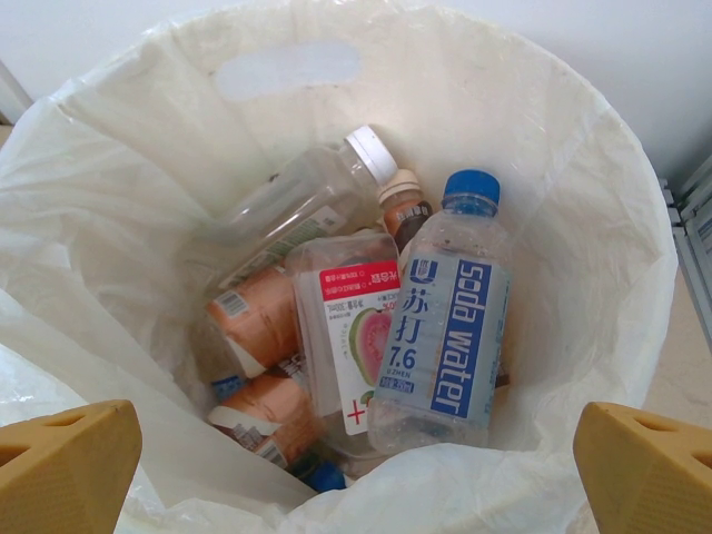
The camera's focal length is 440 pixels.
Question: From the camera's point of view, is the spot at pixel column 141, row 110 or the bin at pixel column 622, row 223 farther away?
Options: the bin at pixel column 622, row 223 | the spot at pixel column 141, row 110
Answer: the spot at pixel column 141, row 110

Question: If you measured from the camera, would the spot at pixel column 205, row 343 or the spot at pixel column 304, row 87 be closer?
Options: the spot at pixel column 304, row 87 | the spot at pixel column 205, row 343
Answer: the spot at pixel column 304, row 87

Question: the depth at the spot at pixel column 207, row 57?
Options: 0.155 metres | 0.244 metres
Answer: 0.244 metres

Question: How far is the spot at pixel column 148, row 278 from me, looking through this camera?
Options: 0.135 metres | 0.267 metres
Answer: 0.267 metres

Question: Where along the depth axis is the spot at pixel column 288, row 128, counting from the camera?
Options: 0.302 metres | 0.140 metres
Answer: 0.302 metres

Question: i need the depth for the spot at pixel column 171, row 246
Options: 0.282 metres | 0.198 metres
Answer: 0.282 metres

